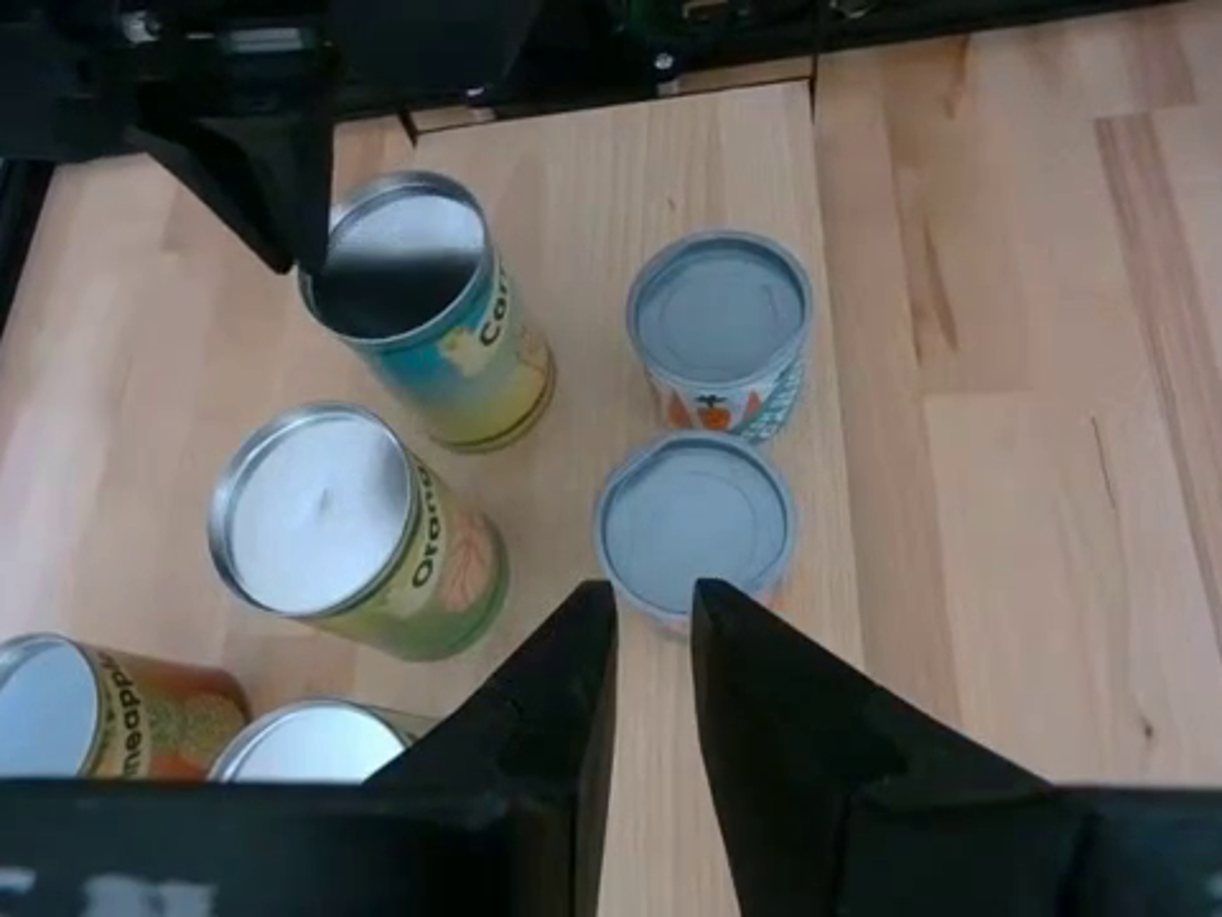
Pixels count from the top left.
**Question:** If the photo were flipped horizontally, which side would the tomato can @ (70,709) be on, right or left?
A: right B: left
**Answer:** A

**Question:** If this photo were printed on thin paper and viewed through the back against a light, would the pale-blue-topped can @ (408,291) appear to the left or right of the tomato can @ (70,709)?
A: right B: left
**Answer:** B

